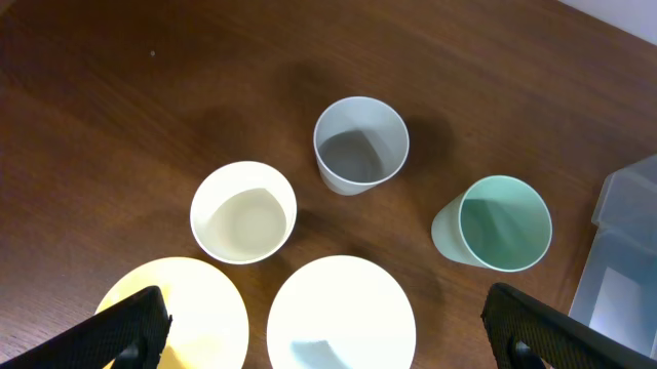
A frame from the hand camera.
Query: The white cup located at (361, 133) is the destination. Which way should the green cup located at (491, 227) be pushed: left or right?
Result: left
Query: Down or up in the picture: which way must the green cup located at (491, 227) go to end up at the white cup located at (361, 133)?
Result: up
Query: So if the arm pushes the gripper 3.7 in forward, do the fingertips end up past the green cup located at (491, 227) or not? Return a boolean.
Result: false
